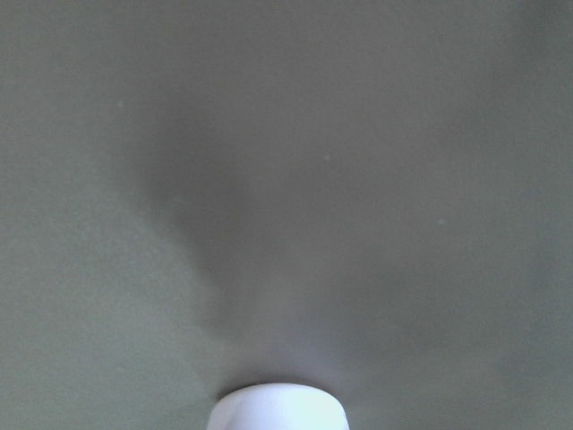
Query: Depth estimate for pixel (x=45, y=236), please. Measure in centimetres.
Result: 10 cm
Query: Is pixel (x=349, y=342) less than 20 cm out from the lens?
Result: Yes
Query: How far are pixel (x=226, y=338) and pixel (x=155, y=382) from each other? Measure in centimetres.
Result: 4 cm
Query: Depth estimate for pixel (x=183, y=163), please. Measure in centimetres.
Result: 9 cm
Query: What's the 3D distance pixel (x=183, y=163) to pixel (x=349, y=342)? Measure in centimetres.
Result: 9 cm
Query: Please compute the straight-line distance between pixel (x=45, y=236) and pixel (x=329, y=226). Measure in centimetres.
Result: 7 cm
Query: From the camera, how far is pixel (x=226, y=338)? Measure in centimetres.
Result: 14 cm
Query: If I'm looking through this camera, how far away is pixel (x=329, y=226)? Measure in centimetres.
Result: 11 cm
